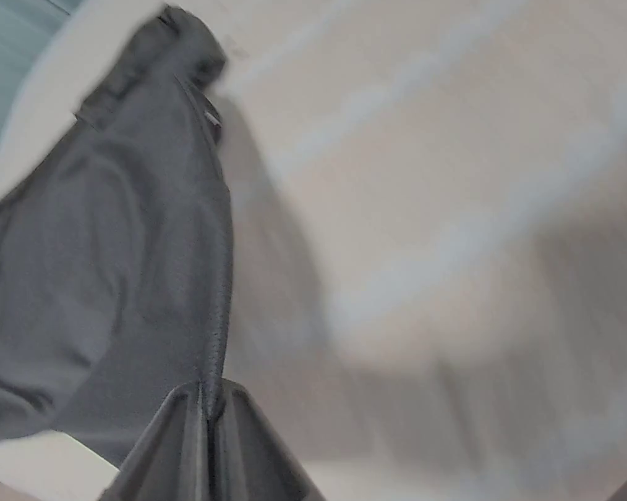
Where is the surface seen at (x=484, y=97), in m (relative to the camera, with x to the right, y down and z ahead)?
(0.073, -0.058, 0.122)

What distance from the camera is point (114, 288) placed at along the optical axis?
17.0 centimetres

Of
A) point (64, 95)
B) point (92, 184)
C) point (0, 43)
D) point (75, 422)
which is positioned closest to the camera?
point (75, 422)

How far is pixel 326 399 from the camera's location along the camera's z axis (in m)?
0.120

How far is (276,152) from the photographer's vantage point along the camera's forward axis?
15.9 centimetres

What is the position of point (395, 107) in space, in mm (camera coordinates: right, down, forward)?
(39, -61, 138)

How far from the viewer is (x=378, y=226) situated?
129 mm

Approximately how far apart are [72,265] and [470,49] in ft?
0.947

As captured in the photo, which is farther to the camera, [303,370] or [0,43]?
[0,43]

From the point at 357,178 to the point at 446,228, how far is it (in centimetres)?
4.2

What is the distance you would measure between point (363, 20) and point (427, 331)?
15.7 centimetres

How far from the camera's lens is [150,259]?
16.2cm

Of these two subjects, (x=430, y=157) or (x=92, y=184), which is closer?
(x=430, y=157)

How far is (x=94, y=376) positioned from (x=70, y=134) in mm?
290

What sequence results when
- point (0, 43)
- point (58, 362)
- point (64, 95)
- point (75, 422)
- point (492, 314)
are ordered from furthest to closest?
point (0, 43)
point (64, 95)
point (58, 362)
point (75, 422)
point (492, 314)

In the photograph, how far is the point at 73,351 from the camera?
17.2 centimetres

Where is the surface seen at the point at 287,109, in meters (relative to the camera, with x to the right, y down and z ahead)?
(-0.011, -0.075, 0.164)

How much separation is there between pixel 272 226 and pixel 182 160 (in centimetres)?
7.6

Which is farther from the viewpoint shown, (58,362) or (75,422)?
(58,362)

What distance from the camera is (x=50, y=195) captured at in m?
0.268

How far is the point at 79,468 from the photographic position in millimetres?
158

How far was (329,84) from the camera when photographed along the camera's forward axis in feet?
0.511

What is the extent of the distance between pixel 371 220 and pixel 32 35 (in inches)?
72.68
